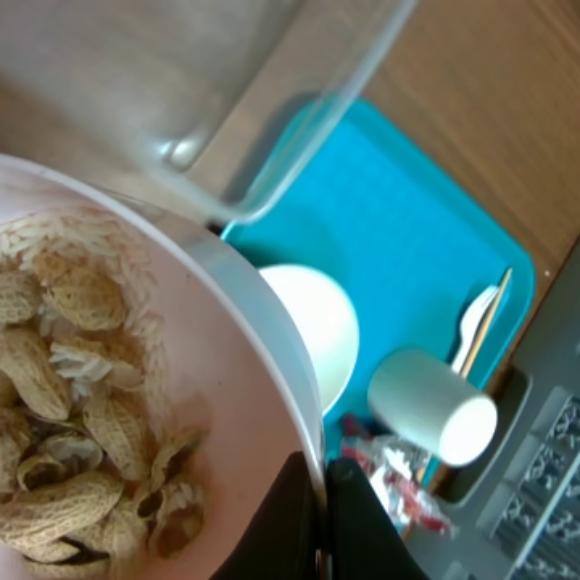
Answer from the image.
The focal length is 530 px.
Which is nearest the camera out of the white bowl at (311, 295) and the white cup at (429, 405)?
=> the white bowl
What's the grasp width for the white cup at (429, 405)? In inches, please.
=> 2.5 inches
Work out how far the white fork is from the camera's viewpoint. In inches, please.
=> 18.7 inches
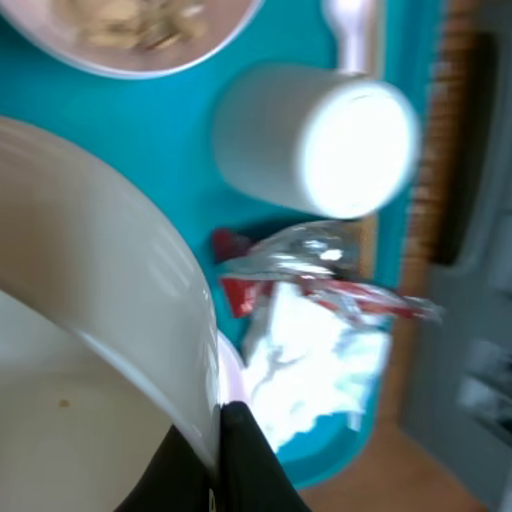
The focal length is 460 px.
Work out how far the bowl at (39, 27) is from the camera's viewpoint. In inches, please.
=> 7.1 inches
